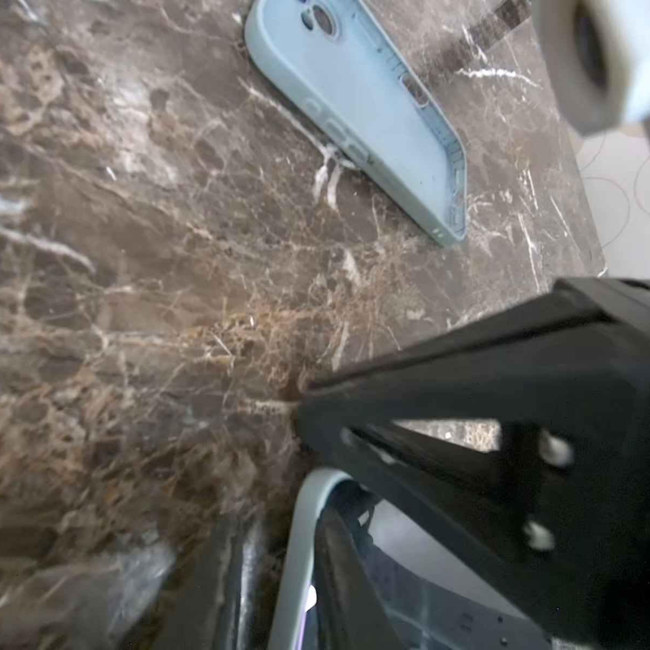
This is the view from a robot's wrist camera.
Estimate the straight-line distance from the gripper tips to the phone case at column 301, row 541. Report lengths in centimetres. 1.3
